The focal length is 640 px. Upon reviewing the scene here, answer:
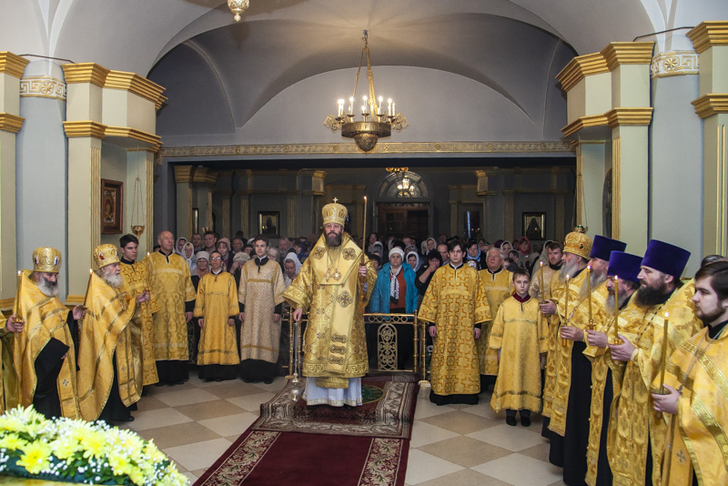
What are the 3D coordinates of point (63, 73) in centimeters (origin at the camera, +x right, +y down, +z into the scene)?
(-319, -180, 663)

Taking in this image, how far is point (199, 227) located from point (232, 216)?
258cm

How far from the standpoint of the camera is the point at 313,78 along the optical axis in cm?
1265

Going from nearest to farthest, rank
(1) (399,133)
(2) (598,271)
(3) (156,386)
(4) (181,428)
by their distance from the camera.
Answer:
(2) (598,271), (4) (181,428), (3) (156,386), (1) (399,133)

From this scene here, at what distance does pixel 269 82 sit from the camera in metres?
12.1

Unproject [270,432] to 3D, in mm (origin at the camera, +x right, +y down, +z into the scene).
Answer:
(-806, 1633, 5511)

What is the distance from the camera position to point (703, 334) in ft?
9.36

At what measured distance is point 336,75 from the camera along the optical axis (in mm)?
12633

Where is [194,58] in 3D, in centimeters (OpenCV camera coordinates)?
(-308, -334, 1145)

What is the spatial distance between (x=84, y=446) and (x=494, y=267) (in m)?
5.59

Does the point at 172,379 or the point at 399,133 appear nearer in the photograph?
the point at 172,379

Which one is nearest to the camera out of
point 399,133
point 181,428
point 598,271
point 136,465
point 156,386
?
point 136,465

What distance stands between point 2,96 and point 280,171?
11.8 meters

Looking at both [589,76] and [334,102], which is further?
[334,102]

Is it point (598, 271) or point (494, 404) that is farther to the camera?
point (494, 404)

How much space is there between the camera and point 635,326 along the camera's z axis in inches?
142

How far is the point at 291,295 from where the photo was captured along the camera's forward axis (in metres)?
6.04

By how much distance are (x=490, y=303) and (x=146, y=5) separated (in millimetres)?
5178

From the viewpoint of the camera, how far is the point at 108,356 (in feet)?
17.9

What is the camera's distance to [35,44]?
6.45 m

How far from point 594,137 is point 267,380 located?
458cm

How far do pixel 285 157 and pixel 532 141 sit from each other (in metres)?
4.80

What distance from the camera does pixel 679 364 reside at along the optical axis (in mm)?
2933
